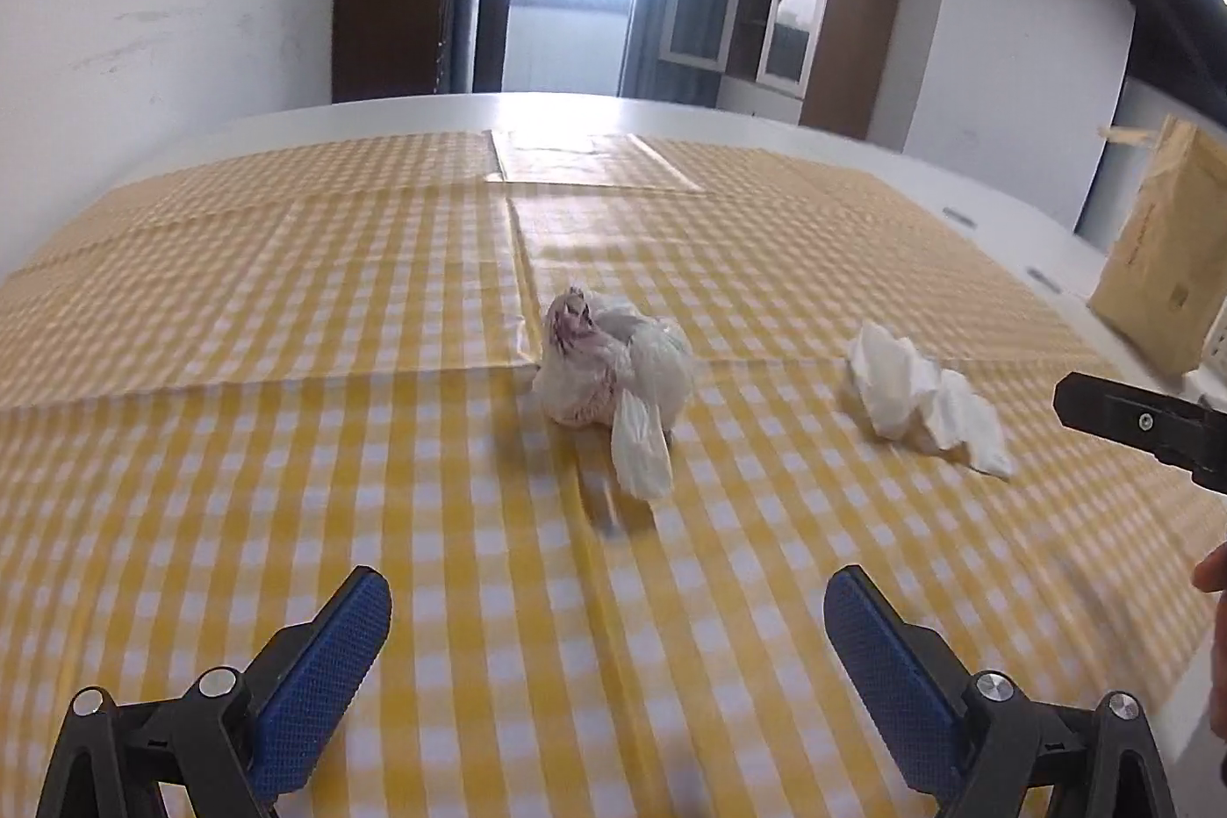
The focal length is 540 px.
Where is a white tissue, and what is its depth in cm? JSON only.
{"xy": [903, 389], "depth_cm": 24.1}
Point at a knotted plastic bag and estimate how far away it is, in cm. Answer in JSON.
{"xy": [620, 369], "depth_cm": 19.3}
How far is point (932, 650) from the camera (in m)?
0.074
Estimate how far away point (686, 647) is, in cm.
15.4
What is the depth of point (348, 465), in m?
0.189
